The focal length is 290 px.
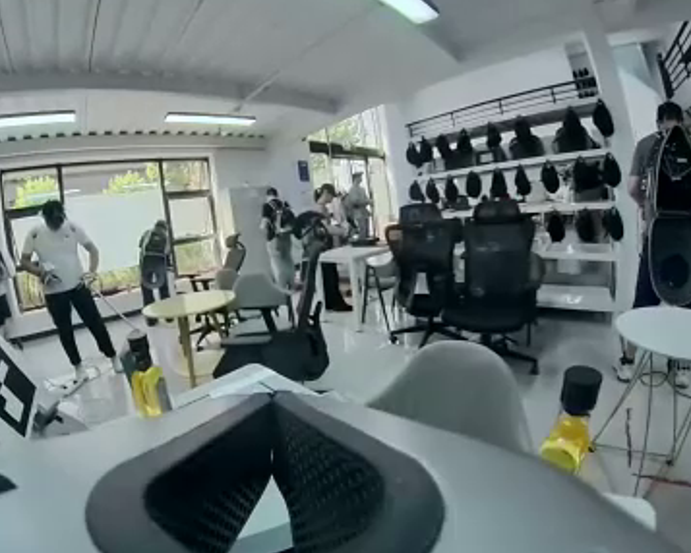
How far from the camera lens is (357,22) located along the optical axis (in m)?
2.14

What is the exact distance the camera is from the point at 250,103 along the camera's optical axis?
120.86 inches

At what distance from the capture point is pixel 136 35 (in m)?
1.52

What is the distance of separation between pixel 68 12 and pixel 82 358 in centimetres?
322.9

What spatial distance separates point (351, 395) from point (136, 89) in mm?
3320

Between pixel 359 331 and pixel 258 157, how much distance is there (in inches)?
145.41

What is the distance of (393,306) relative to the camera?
346.3 cm

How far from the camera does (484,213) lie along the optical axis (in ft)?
7.17

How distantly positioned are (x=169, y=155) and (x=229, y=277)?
3.09m

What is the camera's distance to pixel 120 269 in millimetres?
3801

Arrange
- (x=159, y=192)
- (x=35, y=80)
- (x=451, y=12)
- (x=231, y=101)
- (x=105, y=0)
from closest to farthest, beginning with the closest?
(x=105, y=0)
(x=35, y=80)
(x=451, y=12)
(x=231, y=101)
(x=159, y=192)

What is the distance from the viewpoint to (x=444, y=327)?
2548 mm

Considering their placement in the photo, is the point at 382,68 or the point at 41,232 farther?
the point at 382,68

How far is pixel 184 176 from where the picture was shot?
14.043 feet

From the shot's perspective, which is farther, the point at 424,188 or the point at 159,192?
the point at 159,192

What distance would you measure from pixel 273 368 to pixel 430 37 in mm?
3138

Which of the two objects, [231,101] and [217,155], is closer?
[231,101]

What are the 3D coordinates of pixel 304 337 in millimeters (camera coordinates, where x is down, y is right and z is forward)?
(301, -192, 1426)

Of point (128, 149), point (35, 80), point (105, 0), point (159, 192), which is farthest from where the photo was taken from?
point (159, 192)

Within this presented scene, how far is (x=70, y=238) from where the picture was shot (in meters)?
1.83

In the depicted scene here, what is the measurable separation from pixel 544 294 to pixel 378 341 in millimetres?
1786

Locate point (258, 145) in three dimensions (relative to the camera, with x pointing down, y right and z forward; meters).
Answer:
(-2.387, -1.516, 4.850)

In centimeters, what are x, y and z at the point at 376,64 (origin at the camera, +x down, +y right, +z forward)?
(-248.9, 47.9, 305.8)
